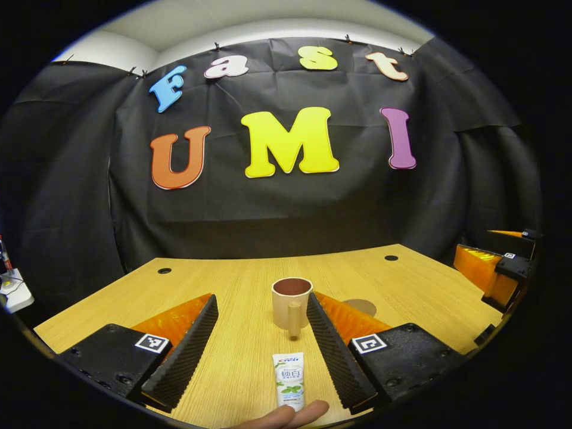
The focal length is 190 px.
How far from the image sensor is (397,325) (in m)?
0.250

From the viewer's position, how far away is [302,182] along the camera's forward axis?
0.664 meters

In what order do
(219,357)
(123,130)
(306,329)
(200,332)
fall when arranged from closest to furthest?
(200,332), (219,357), (306,329), (123,130)

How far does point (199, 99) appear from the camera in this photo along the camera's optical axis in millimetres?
641

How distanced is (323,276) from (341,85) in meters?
0.900

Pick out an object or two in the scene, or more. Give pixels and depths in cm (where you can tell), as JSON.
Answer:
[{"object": "beige handled cup", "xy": [291, 302], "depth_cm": 26.7}, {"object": "white toothpaste tube", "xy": [288, 381]}]

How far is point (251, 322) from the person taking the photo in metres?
0.305

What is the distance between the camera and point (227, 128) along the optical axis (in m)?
0.653

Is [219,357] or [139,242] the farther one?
[139,242]

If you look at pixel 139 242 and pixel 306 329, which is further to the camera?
pixel 139 242

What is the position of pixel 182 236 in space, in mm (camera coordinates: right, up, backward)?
(-401, -97, -654)

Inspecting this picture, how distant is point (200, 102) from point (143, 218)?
2.059ft

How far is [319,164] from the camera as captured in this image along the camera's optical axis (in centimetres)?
66.4

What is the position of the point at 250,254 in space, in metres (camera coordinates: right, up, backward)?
(-0.129, -0.166, -0.680)

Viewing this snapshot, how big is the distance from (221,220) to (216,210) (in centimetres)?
4.6

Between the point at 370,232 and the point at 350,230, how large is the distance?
9.0 cm

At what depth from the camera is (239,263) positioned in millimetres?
615

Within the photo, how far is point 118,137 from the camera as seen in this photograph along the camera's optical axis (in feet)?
1.853
